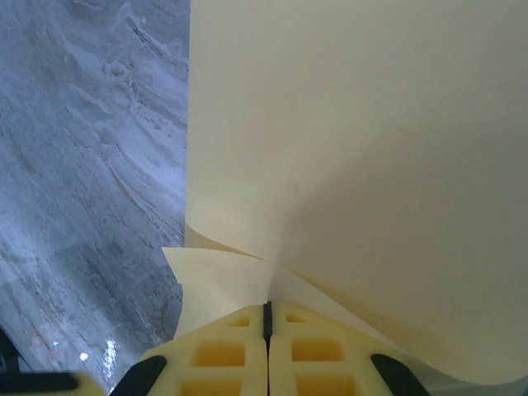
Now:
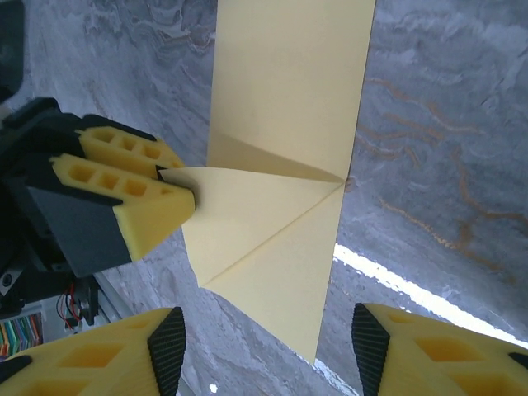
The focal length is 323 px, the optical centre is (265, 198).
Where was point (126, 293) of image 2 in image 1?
hidden
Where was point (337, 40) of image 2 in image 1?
out of view
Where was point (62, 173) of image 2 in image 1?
out of view
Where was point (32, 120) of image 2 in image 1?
out of view
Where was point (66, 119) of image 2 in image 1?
moved
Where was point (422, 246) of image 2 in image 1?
out of view
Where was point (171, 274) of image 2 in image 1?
hidden
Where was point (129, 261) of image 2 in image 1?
moved
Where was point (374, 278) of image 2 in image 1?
out of view
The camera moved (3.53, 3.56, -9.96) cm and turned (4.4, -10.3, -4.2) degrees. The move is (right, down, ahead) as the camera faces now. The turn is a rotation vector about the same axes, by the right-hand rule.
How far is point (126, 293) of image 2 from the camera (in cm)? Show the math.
In image 1: hidden, so can't triangulate
Depth ≈ 33.7 cm
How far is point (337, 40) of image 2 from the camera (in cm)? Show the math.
In image 1: out of view, so can't triangulate
Depth ≈ 12.9 cm
